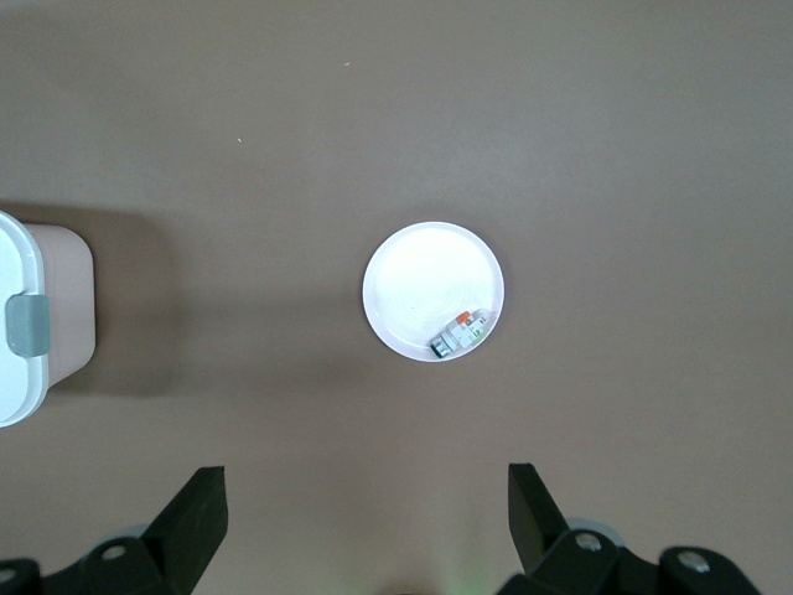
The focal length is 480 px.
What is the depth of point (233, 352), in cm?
65.5
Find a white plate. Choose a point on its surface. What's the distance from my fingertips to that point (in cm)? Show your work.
Where the fingertips would meet: pixel (367, 474), depth ≈ 16.4 cm
White plate: pixel (434, 272), depth ≈ 63.2 cm
Forward = object depth − fingertip depth = 63.2 − 16.4 = 46.8 cm
Right of the fingertips ≈ 5.7 cm
Down from the fingertips ≈ -9.6 cm
Straight-line distance = √(forward² + right² + down²) = √(46.8² + 5.7² + (-9.6)²) = 48.1 cm
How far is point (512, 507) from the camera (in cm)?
14.6
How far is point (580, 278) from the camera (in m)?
0.638
